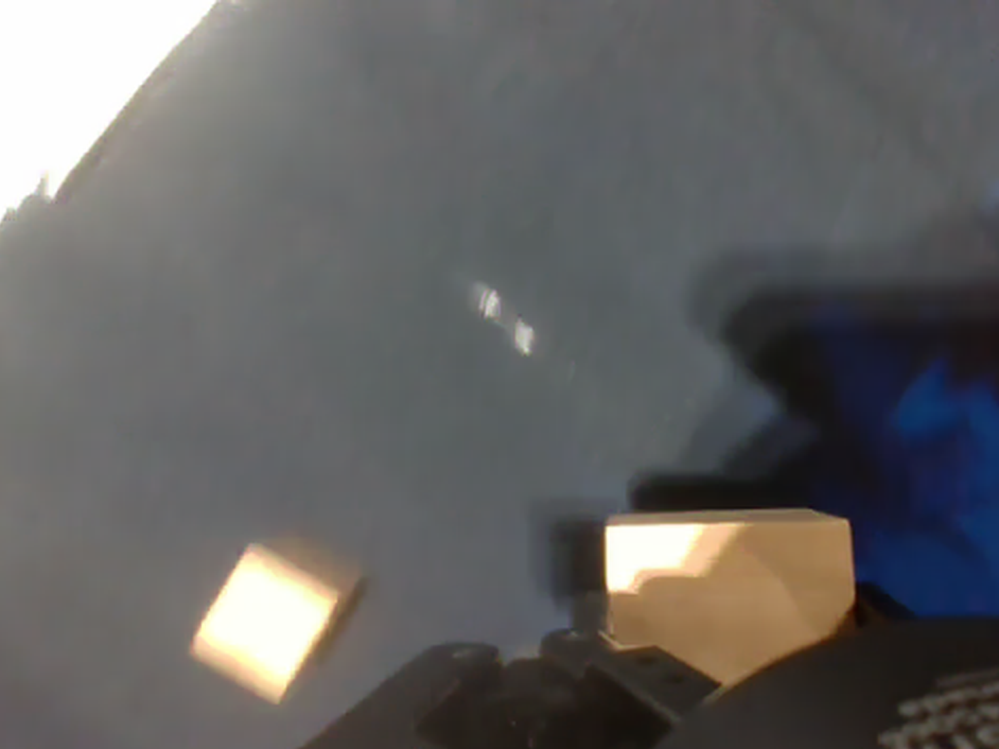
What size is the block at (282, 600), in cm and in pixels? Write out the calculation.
True size: about 5.9 cm
Endpoints: (235, 679), (313, 550)
Size in the image = sqrt((313 - 235)^2 + (679 - 550)^2) = 151 px
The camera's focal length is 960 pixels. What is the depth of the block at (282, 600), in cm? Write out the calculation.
Depth = focal length * true size / size in the image = 960 * 5.9 / 151 = 37.5 cm
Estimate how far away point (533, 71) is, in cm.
33.2
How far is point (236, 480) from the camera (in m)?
0.36
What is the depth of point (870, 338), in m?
0.33
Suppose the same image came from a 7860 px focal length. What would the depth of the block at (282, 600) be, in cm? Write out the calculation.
Depth = focal length * true size / size in the image = 7860 * 5.9 / 151 = 307.1 cm
